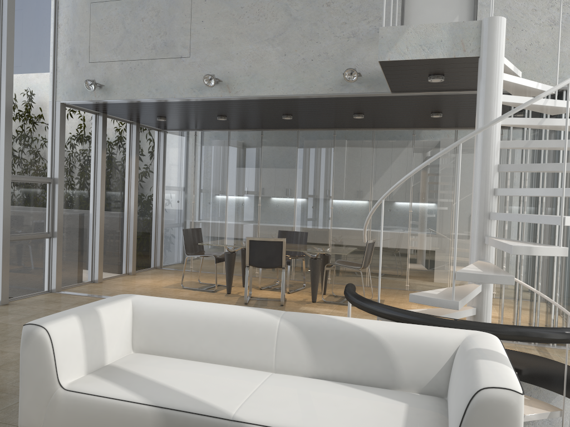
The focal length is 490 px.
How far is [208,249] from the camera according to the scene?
30.5ft

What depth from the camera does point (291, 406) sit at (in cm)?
252

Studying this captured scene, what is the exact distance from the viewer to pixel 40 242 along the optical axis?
22.4ft

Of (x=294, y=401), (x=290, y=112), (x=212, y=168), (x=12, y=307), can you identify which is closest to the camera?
(x=294, y=401)

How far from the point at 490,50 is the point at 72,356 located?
3.82m

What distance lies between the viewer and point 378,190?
837 cm

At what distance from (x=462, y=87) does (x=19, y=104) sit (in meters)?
5.43

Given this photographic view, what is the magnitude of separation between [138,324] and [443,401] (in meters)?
1.99

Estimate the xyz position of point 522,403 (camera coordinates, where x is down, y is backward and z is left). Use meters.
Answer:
(0.78, -2.03, -0.97)

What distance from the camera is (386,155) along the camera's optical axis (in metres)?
8.32

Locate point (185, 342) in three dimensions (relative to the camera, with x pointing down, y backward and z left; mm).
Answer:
(846, -3226, 649)

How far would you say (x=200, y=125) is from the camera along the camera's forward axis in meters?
8.70

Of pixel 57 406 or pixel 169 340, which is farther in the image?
pixel 169 340

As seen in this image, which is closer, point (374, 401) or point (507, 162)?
point (374, 401)

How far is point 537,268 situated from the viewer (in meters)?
5.19

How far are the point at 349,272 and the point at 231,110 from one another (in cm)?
345

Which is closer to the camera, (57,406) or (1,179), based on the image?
(57,406)

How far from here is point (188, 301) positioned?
3413 mm

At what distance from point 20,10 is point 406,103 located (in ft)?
16.6

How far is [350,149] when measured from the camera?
8.48 meters

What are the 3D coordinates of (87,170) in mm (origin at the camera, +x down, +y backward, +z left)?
(-670, -7661, 3071)

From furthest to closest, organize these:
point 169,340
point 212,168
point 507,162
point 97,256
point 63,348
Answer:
point 212,168
point 97,256
point 507,162
point 169,340
point 63,348

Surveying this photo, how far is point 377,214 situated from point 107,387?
20.6 ft
